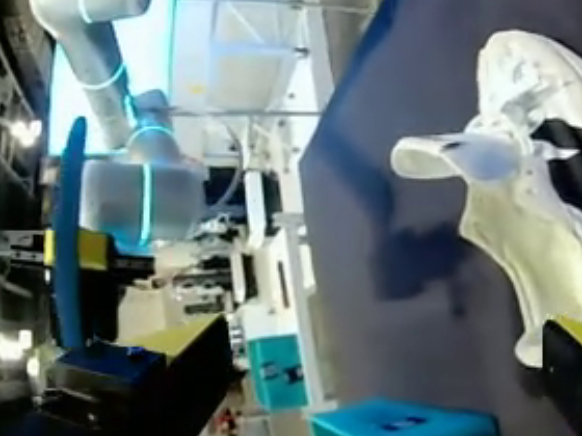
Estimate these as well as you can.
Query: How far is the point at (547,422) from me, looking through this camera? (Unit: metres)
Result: 0.35
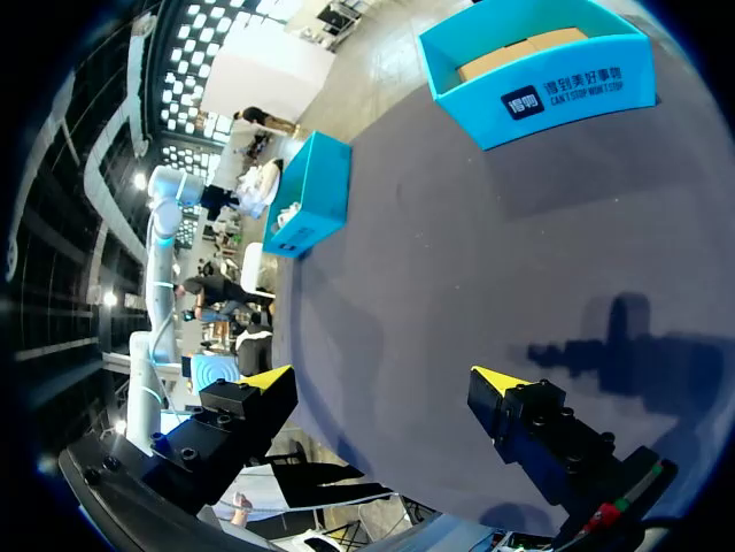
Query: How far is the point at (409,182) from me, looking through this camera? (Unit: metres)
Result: 0.48
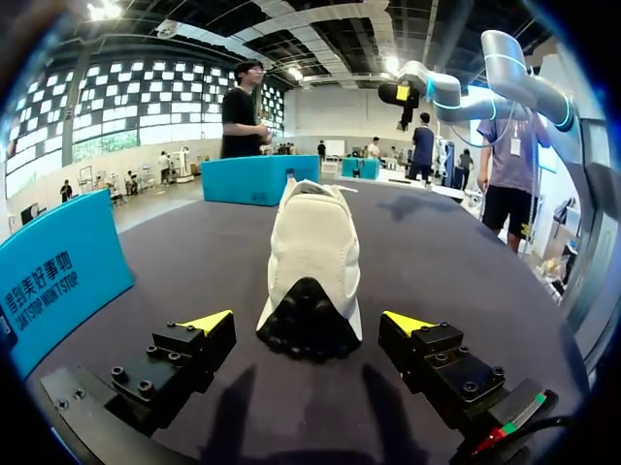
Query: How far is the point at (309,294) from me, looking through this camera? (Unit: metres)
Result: 0.12
